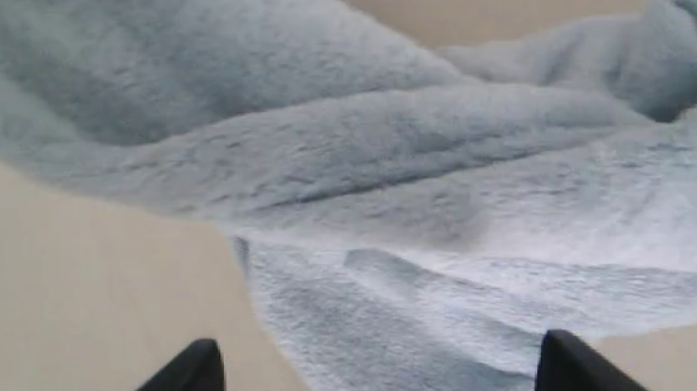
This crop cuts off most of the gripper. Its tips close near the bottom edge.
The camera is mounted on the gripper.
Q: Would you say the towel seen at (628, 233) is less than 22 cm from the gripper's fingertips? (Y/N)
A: Y.
